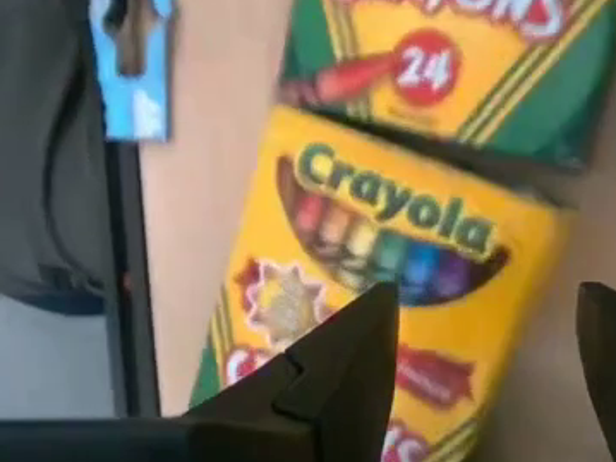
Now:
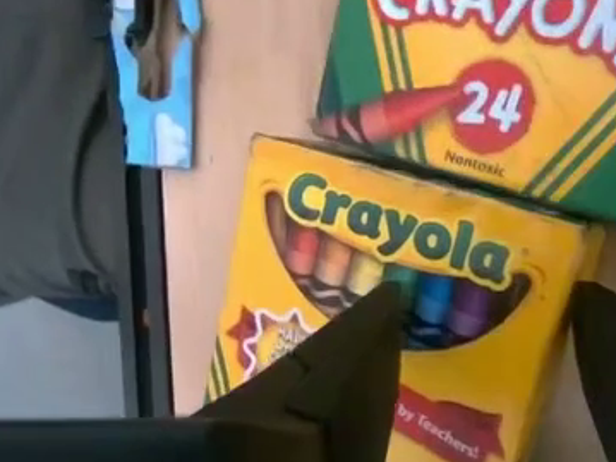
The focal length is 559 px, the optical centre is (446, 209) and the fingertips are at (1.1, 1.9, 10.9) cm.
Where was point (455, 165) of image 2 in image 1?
[396, 119]
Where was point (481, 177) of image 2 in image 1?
[418, 128]
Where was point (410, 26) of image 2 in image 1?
[357, 3]
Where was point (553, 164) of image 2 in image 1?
[476, 115]
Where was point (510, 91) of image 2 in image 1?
[440, 55]
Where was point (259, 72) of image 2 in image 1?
[228, 51]
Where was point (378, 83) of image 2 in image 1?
[330, 52]
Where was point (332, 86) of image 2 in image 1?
[291, 56]
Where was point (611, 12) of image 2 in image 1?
out of view
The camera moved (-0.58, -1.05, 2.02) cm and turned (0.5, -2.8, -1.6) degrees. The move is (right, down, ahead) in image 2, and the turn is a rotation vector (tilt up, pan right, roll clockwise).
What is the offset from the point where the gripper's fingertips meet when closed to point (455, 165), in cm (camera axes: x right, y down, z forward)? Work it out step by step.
In image 1: (396, 119)
Lens distortion: small
Without the rotation = (396, 119) rotated by (-0.5, 2.8, 1.6) degrees = (426, 123)
Shift in y = 123 − 165 = -42 px
Pixels from centre = 123 − 209 = -86 px
Depth = (focal length × move down − pixels from centre × move ahead) ÷ shift = (559 × (-1.05) − (-86) × 2.02) ÷ (-42) = (-586.95 − (-173.72)) ÷ (-42) = -413.23 ÷ (-42) = 9.8 cm
Right of the camera = (x − centre x) × depth ÷ focal length = (455 − 446) × 9.8 ÷ 559 = 0.2 cm
Down from the camera = (y − centre y) × depth ÷ focal length = (165 − 209) × 9.8 ÷ 559 = -0.8 cm
From the fingertips = (right, down, depth) − fingertips = (0.2, -0.8, 9.8) − (1.1, 1.9, 10.9) = (-0.9, -2.7, -1.1) cm
If I closed now, would that point be between the fingertips? no
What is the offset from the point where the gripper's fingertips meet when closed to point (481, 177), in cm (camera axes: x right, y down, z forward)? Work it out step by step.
In image 1: (418, 128)
Lens distortion: small
Without the rotation = (418, 128) rotated by (-0.5, 2.8, 1.6) degrees = (448, 133)
Shift in y = 133 − 177 = -44 px
Pixels from centre = 133 − 209 = -76 px
Depth = (focal length × move down − pixels from centre × move ahead) ÷ shift = (559 × (-1.05) − (-76) × 2.02) ÷ (-44) = (-586.95 − (-153.52)) ÷ (-44) = -433.43 ÷ (-44) = 9.9 cm
Right of the camera = (x − centre x) × depth ÷ focal length = (481 − 446) × 9.9 ÷ 559 = 0.6 cm
Down from the camera = (y − centre y) × depth ÷ focal length = (177 − 209) × 9.9 ÷ 559 = -0.6 cm
From the fingertips = (right, down, depth) − fingertips = (0.6, -0.6, 9.9) − (1.1, 1.9, 10.9) = (-0.5, -2.5, -1.0) cm
If I closed now, would that point be between the fingertips? no
